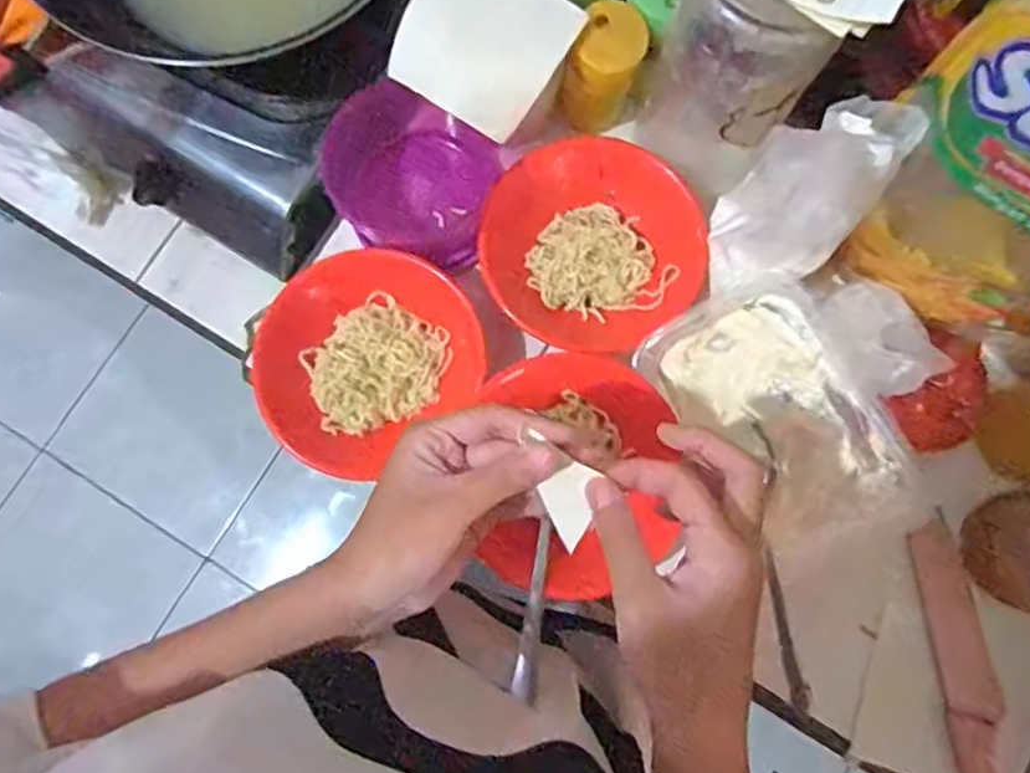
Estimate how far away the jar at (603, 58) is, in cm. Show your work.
Endpoints: (629, 4), (574, 130)
Actual span ~ 9.5 cm
Span in pixels = sqrt((629 - 574)**2 + (130 - 4)**2) = 137 px
Focal length ~ 690 px
Depth = focal length * actual span / span in pixels = 690 * 9.5 / 137 = 47.8 cm
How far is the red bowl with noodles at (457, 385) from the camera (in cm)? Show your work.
Endpoints: (267, 428), (457, 284)
Actual span ~ 16.1 cm
Span in pixels = sqrt((457 - 267)**2 + (428 - 284)**2) = 238 px
Depth = focal length * actual span / span in pixels = 690 * 16.1 / 238 = 46.7 cm
